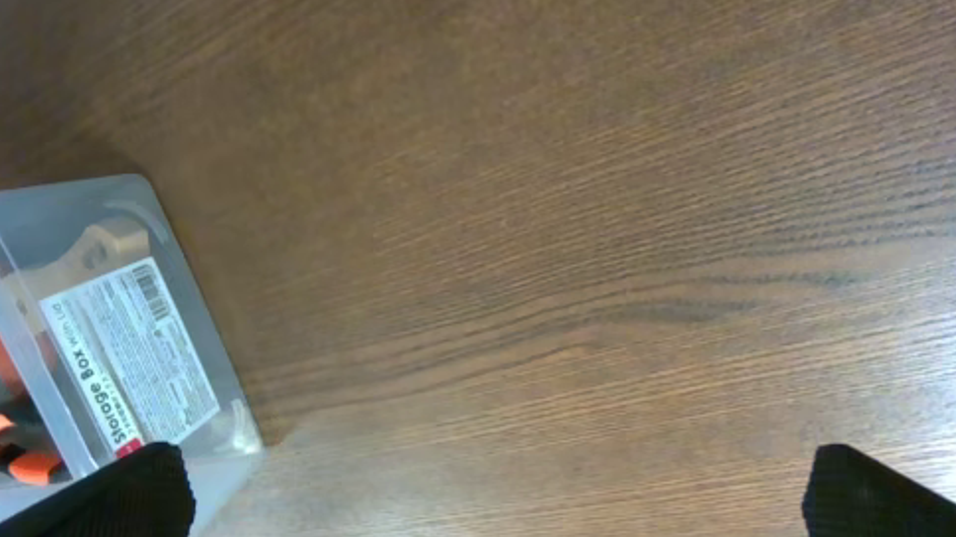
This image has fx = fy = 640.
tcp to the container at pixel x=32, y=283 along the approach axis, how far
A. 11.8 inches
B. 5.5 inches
B
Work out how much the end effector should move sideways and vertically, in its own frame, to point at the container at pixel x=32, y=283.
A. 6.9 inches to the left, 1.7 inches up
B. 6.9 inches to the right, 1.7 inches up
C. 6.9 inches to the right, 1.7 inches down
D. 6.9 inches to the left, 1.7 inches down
D
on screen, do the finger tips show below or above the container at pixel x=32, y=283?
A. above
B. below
B
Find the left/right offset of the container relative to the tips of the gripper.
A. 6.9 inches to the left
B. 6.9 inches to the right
A
